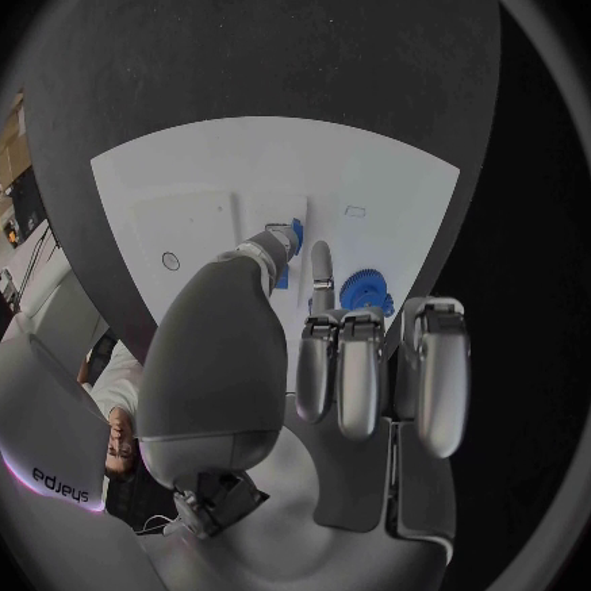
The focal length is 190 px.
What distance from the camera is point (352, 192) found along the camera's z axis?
0.503 feet

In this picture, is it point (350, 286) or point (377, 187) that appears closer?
point (377, 187)

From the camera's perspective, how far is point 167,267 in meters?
0.179

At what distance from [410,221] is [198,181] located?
0.216m

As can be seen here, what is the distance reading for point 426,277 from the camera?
0.223m

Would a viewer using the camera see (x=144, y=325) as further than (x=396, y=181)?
Yes

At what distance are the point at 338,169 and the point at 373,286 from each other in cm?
11.5

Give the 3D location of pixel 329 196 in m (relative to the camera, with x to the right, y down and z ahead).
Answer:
(0.031, -0.072, 0.155)

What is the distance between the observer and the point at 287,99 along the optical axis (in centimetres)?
10.9

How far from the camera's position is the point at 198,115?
10.8 cm

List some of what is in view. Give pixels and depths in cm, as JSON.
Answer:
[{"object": "small blue peg", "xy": [299, 234], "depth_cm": 15.6}]

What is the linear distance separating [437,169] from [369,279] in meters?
0.125

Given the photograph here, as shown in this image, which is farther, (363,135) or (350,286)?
(350,286)

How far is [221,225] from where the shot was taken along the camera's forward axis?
156 millimetres

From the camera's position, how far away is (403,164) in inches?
5.39

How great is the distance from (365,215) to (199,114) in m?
0.169

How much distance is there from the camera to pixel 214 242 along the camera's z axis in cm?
16.5

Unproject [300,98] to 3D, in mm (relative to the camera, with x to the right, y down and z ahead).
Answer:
(5, -123, 109)
